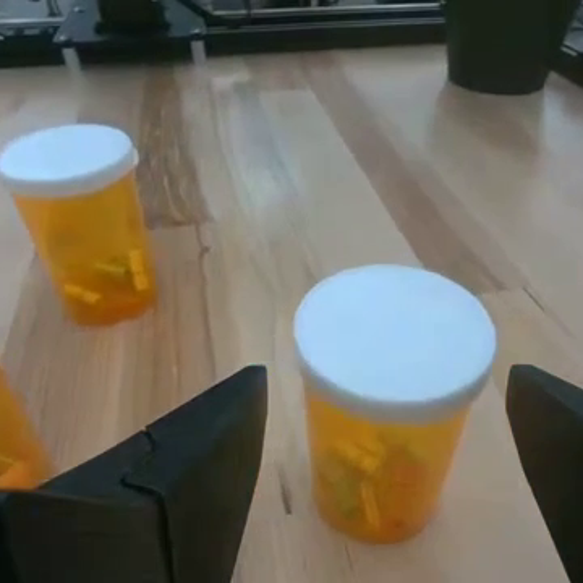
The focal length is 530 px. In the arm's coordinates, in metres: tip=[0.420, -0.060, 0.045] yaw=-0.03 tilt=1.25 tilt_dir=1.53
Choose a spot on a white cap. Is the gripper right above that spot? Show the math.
White cap: pixel (392, 326)
Going straight down, the gripper lands at: (389, 384)
Error right in the image: about 0.002 m
Error up in the image: about 0.015 m
Image right, in the arm's axes = (cos(yaw), sin(yaw)) = (cos(-0.03), sin(-0.03)) = (1.000, -0.030)
Image up, in the arm's axes = (-sin(yaw), cos(yaw)) = (0.030, 1.000)
Move = error right * image right + error up * image up = 0.002 * (1.000, -0.030) + 0.015 * (0.030, 1.000) = (0.002, 0.015) m
Goal = tip + move = (0.420, -0.060) + (0.002, 0.015) = (0.422, -0.045) m
Length of the move = sqrt(0.002^2 + 0.015^2) = 0.015 m
Lined up (within 0.02 m)? 0.015 < 0.02, so yes
